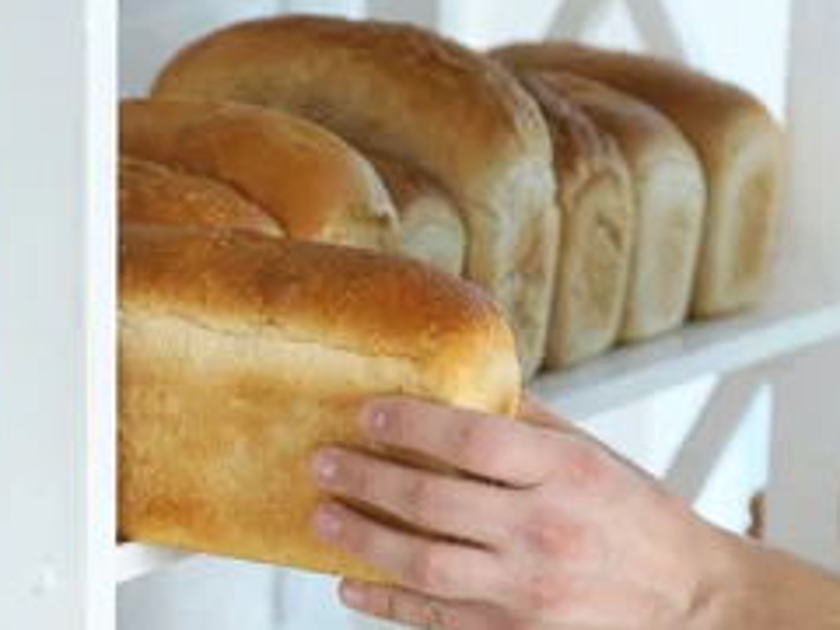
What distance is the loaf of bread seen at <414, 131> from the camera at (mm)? 2295 millimeters.
